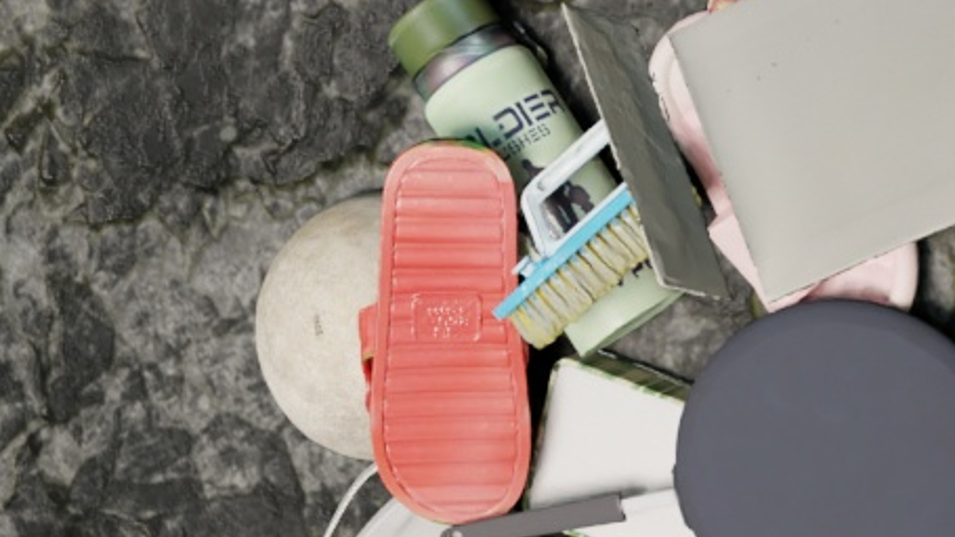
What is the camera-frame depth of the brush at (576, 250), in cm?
109.5
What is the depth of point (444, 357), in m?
1.13
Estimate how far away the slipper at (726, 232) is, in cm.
111.1
